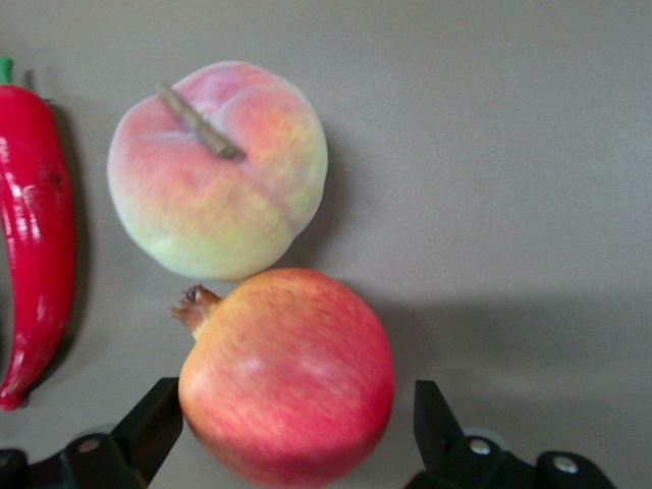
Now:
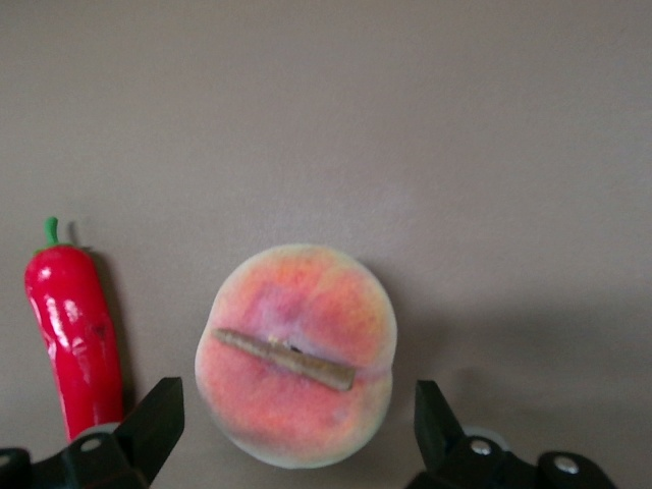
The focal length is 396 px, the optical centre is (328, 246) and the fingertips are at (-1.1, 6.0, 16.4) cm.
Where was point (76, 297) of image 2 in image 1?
[30, 142]
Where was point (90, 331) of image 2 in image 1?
[44, 177]
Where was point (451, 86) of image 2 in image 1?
out of view
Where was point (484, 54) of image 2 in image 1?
out of view
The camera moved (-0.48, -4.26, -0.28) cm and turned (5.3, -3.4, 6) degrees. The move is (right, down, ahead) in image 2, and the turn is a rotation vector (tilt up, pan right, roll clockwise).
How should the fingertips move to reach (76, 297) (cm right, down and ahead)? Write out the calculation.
Match in image 1: (30, 142)
Lens distortion: small
Without the rotation = (30, 142) rotated by (-5.3, 3.4, -6) degrees = (63, 212)
Shift in y = 212 - 297 = -85 px
Pixels from centre = 212 - 246 = -34 px
Depth = (focal length * move down - pixels from centre * move ahead) / shift = (396 * (-4.26) - (-34) * (-0.28)) / (-85) = (-1686.96 - 9.52) / (-85) = -1696.48 / (-85) = 20.0 cm
Right of the camera: about -12.9 cm
Down from the camera: about 2.7 cm
From the fingertips = (right, down, depth) - fingertips = (-12.9, 2.7, 20.0) - (-1.1, 6.0, 16.4) = (-11.8, -3.3, 3.6) cm
Between the fingers? no
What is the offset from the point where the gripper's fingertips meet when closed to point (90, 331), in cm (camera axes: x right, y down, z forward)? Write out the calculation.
Match in image 1: (44, 177)
Lens distortion: small
Without the rotation = (44, 177) rotated by (-5.3, 3.4, -6) degrees = (77, 243)
Shift in y = 243 - 331 = -88 px
Pixels from centre = 243 - 246 = -3 px
Depth = (focal length * move down - pixels from centre * move ahead) / shift = (396 * (-4.26) - (-3) * (-0.28)) / (-88) = (-1686.96 - 0.84) / (-88) = -1687.8 / (-88) = 19.2 cm
Right of the camera: about -11.7 cm
Down from the camera: about 4.2 cm
From the fingertips = (right, down, depth) - fingertips = (-11.7, 4.2, 19.2) - (-1.1, 6.0, 16.4) = (-10.6, -1.8, 2.8) cm
Between the fingers? no
